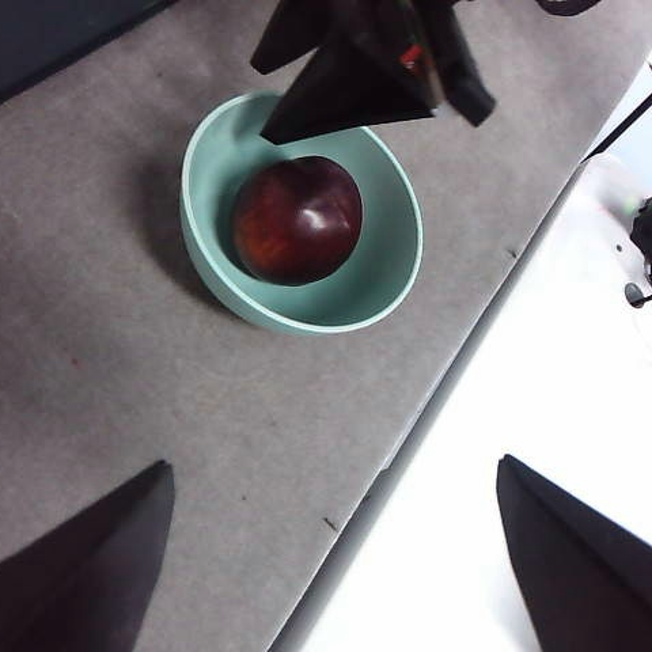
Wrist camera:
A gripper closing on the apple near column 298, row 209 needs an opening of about 0.061 m.
